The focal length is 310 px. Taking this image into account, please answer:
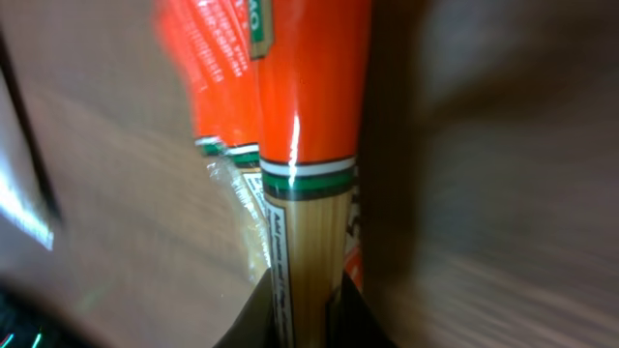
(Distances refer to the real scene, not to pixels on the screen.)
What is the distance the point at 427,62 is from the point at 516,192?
5.7 cm

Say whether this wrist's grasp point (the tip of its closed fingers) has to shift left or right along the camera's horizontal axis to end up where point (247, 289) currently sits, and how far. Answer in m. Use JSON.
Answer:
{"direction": "left", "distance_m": 0.040}

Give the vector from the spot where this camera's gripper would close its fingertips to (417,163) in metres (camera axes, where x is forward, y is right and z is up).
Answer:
(0.028, 0.044, 0.038)

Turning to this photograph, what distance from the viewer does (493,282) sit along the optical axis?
0.132 meters

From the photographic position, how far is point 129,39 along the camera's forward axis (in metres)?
0.155

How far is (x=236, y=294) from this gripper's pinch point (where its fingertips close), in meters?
0.139

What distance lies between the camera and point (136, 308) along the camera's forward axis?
30.0 centimetres

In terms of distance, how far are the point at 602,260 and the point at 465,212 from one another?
0.153ft

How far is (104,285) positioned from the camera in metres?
0.307

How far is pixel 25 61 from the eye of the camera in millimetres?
199

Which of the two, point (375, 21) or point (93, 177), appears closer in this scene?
point (375, 21)

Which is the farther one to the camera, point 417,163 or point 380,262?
point 380,262

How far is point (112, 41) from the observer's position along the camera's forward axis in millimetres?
161

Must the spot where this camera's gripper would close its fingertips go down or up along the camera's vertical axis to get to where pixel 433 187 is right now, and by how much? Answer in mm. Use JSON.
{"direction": "up", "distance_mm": 29}

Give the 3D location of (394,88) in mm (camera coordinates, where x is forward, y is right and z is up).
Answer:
(114, 32, 31)

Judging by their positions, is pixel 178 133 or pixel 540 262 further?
pixel 178 133

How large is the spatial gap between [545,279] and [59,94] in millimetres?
280

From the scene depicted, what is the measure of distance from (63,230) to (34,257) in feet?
0.381

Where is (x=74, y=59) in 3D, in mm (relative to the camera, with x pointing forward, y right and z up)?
(178, -133, 65)

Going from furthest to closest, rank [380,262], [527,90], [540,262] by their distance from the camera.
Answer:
[380,262] > [540,262] > [527,90]

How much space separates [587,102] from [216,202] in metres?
0.168

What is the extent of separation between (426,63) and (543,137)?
0.045m

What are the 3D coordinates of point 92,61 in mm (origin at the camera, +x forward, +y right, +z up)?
(173, -120, 62)

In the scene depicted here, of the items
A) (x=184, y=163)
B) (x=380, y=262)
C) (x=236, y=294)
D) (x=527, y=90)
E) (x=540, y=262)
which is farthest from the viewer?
(x=236, y=294)

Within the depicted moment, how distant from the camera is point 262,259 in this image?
0.189m

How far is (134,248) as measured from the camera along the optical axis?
0.249m

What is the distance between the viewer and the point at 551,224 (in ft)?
0.367
